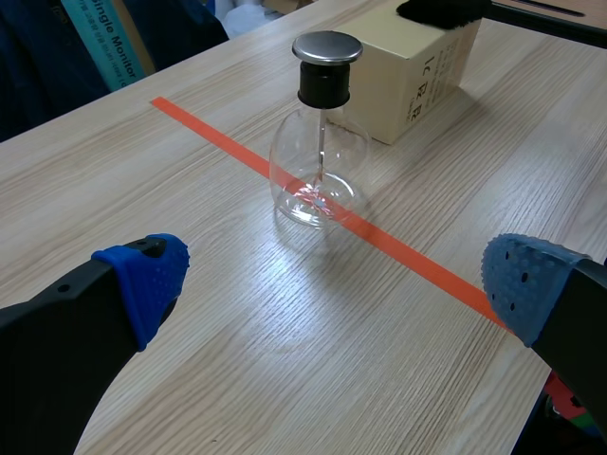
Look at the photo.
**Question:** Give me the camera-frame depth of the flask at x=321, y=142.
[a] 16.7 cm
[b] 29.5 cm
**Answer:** b

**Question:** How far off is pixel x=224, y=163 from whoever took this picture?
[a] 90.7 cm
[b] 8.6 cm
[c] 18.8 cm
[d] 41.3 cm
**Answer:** d

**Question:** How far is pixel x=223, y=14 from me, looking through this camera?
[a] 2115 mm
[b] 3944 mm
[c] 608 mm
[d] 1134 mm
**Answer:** a

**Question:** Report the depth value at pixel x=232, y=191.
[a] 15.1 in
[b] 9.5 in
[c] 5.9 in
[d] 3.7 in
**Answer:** a

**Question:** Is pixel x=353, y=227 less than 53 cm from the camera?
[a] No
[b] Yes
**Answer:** b

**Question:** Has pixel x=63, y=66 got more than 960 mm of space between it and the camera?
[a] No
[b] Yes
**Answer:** a

